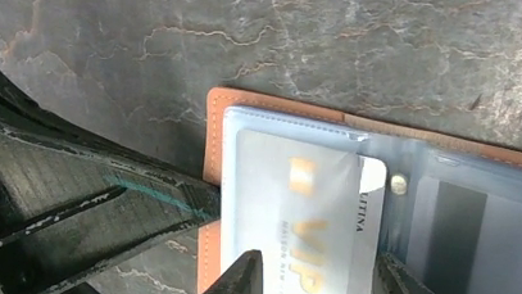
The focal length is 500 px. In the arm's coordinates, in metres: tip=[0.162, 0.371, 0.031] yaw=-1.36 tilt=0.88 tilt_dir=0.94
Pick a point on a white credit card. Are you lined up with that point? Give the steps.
White credit card: at (307, 243)
Spot straight below the gripper: (335, 254)
Gap right in the image ≈ -0.011 m
Gap up in the image ≈ 0.002 m
Image right, in the arm's axes = (cos(yaw), sin(yaw)) = (cos(-1.36), sin(-1.36)) = (0.209, -0.978)
Image up, in the arm's axes = (-sin(yaw), cos(yaw)) = (0.978, 0.209)
Move = gap right * image right + gap up * image up = -0.011 * (0.209, -0.978) + 0.002 * (0.978, 0.209) = (0.000, 0.011) m
New position = tip + move = (0.162, 0.371) + (0.000, 0.011) = (0.162, 0.382) m
Length of the move = sqrt(0.000^2 + 0.011^2) = 0.011 m
Lined up (within 0.02 m)? 0.011 < 0.02, so yes
